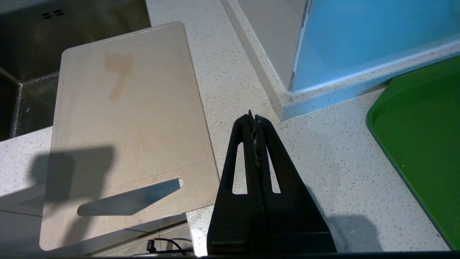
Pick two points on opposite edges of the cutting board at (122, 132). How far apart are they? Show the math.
Physical size ≈ 25.6 cm
Endpoints: (51, 149), (204, 114)
Size in pixels = √((204 − 51)² + (149 − 114)²) = 157 px
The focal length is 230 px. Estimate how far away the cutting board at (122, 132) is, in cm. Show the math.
Distance = focal length × physical size / size in pixels = 230 × 25.6 / 157 = 37.5 cm
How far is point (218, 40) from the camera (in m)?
0.449
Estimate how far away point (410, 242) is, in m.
0.267
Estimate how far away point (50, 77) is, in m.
0.743
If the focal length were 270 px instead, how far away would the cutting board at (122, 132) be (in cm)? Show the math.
Distance = focal length × physical size / size in pixels = 270 × 25.6 / 157 = 44.0 cm
